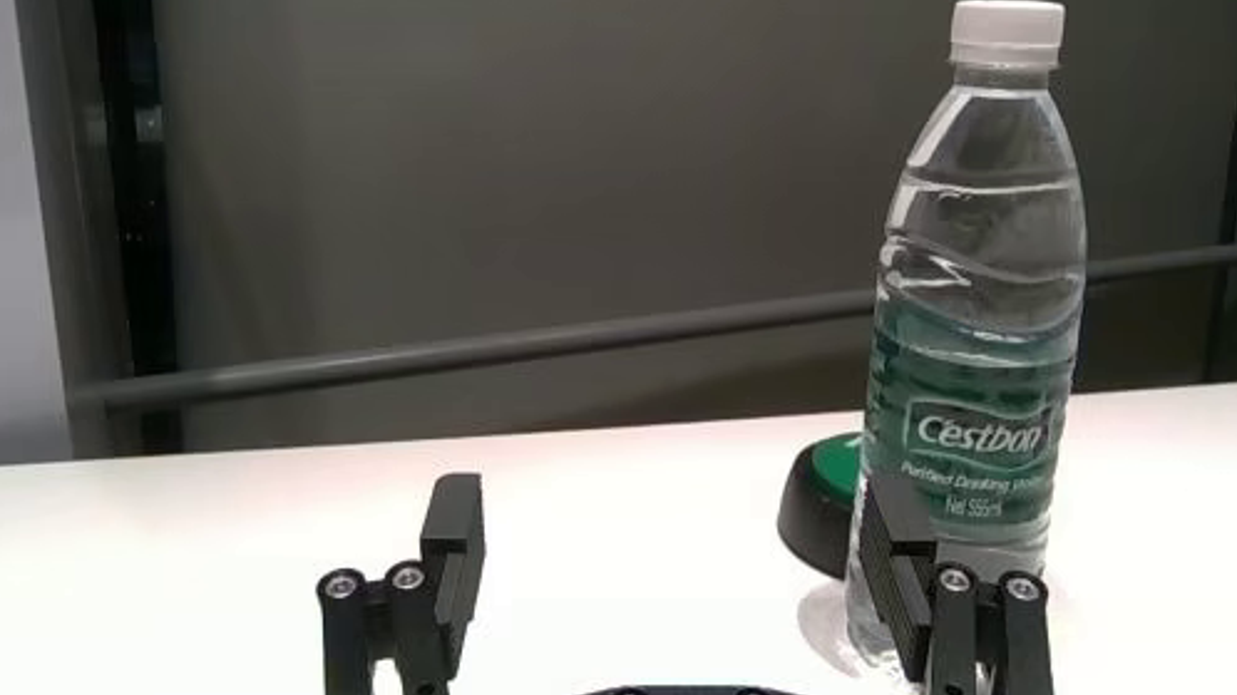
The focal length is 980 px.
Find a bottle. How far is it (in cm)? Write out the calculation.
Pixel: (982, 254)
Edge pixels: (875, 324), (1077, 345)
Size in the image = √((1077 - 875)² + (345 - 324)²) = 203 px
Actual size ≈ 6.1 cm
Depth = focal length × actual size / size in the image = 980 × 6.1 / 203 = 29.4 cm
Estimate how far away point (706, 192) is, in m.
1.016
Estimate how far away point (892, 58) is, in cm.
106.3
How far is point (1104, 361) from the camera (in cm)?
132.3
